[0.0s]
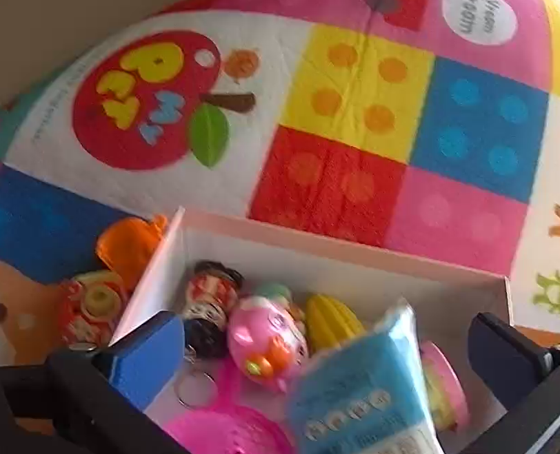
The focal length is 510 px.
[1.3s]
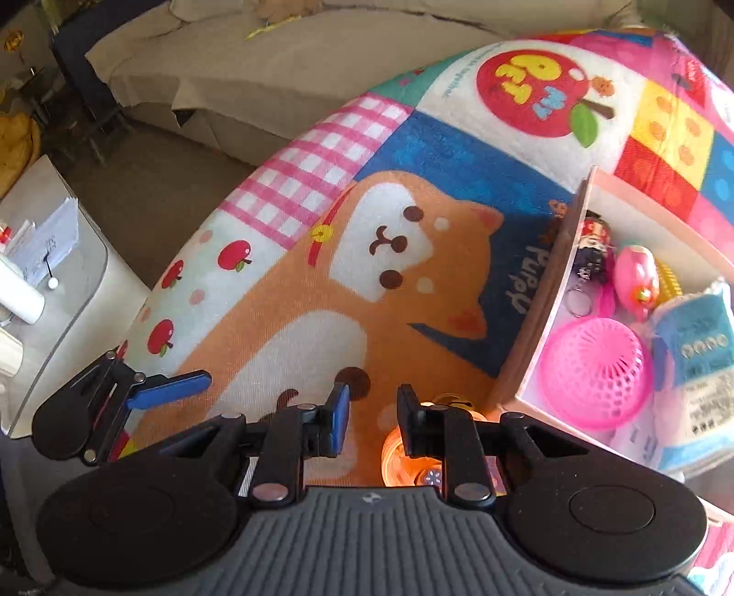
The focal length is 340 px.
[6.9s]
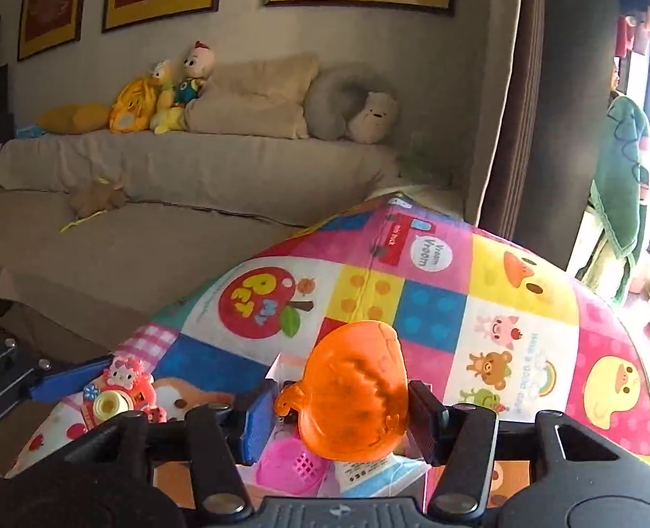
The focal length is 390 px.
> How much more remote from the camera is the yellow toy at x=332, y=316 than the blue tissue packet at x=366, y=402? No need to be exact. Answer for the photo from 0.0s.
86mm
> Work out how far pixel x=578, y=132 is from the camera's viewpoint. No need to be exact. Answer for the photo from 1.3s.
251mm
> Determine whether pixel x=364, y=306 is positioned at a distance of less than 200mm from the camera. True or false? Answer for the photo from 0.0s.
false
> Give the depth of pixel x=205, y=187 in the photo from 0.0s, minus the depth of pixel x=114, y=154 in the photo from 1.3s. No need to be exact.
-966mm
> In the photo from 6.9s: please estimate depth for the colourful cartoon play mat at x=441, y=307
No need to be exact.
574mm
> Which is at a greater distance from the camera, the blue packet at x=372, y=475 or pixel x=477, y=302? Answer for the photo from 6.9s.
pixel x=477, y=302
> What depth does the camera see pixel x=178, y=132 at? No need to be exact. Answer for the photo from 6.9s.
1356mm
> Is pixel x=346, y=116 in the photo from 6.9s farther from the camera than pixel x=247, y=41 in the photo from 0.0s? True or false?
true
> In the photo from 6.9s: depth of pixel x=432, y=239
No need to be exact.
667mm
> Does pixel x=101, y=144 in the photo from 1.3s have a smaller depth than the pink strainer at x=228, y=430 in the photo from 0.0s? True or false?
false
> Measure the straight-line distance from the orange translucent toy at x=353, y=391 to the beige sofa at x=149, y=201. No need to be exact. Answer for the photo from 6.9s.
1538mm
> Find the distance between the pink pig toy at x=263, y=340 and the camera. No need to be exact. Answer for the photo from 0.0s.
259mm
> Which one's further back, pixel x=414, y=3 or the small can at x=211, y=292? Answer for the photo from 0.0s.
pixel x=414, y=3
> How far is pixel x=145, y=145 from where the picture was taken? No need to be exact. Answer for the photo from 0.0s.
368mm
